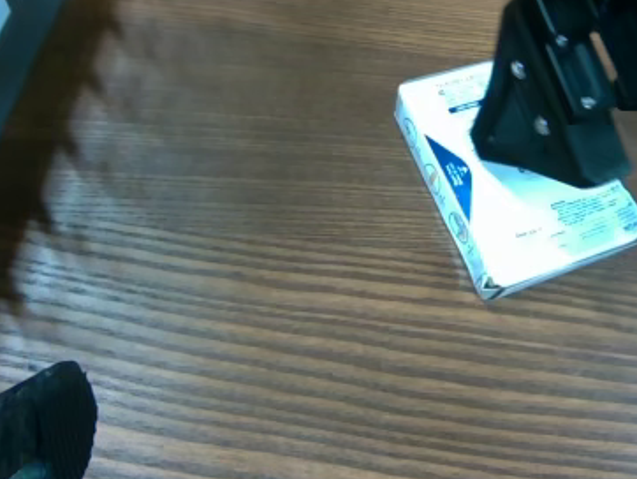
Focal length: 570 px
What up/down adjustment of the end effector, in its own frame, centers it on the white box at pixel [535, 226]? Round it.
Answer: 0.05 m down.
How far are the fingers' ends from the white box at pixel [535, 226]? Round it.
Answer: Approx. 0.16 m.
